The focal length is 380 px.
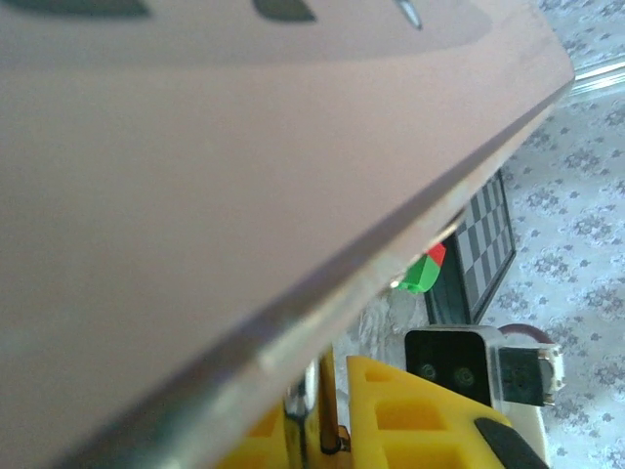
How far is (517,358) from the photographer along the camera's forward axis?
169mm

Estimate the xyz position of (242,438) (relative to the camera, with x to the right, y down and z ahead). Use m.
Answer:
(-0.011, 0.031, 0.059)

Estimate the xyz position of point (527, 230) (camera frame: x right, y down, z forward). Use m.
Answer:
(0.373, -0.009, 0.674)

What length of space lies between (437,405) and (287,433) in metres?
0.027

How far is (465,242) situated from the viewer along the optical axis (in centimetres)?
41.3

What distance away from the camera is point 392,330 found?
13.30 inches

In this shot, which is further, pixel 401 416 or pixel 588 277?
pixel 588 277

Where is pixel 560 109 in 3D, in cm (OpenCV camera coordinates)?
(43.1, -22.2, 67.3)

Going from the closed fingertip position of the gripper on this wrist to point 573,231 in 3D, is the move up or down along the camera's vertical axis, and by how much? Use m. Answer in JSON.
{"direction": "up", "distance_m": 0.042}

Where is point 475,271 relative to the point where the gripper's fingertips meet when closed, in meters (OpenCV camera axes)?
(0.177, 0.006, 0.340)

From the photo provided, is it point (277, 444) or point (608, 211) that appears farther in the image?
point (608, 211)

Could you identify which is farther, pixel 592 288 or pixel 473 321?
pixel 592 288

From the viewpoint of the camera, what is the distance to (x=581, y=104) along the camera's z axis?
0.655 metres

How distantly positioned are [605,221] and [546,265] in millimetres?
111

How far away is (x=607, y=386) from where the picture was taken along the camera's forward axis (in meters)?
0.573

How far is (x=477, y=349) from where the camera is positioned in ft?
0.561

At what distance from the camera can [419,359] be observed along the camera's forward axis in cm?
18.7

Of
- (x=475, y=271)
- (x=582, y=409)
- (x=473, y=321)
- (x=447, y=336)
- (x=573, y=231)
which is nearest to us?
(x=447, y=336)

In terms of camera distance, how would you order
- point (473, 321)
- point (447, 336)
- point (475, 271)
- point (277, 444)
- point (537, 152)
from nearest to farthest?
point (277, 444) < point (447, 336) < point (473, 321) < point (475, 271) < point (537, 152)

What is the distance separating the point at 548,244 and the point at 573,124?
214 millimetres

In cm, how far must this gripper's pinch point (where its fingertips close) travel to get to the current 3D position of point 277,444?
3.7

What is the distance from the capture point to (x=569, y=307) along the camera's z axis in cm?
61.9

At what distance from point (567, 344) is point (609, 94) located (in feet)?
1.380

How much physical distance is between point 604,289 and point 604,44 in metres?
0.378

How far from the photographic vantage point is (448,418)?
0.064 meters

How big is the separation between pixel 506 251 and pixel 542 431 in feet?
1.611

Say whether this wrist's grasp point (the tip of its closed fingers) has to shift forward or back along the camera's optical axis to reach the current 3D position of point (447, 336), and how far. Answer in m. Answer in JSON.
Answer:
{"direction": "forward", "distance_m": 0.087}
